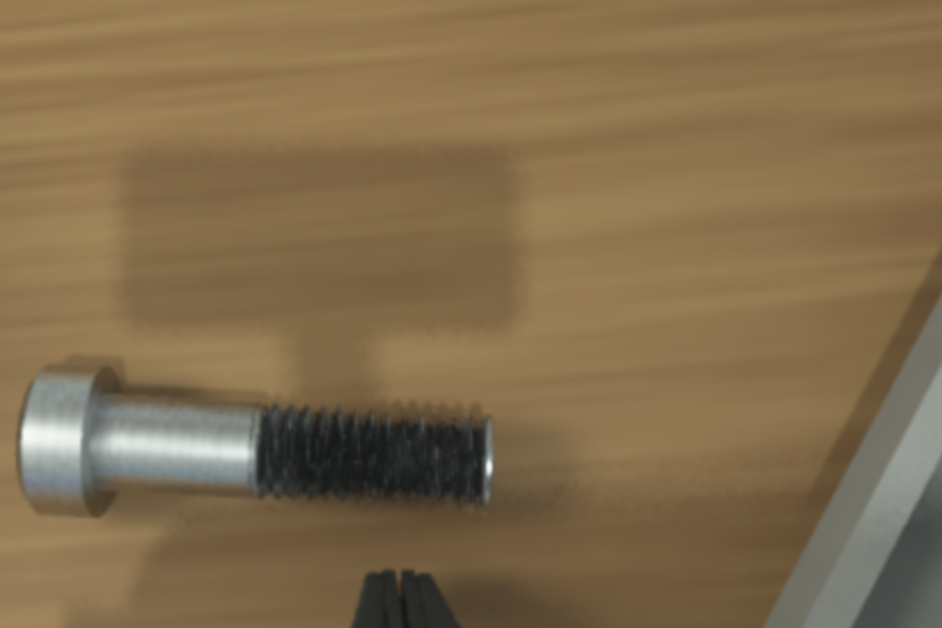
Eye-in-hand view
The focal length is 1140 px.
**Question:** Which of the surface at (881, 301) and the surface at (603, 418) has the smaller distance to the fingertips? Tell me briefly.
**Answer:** The surface at (603, 418).

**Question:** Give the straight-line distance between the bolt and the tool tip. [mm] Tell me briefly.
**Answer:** Estimated at 36 millimetres.

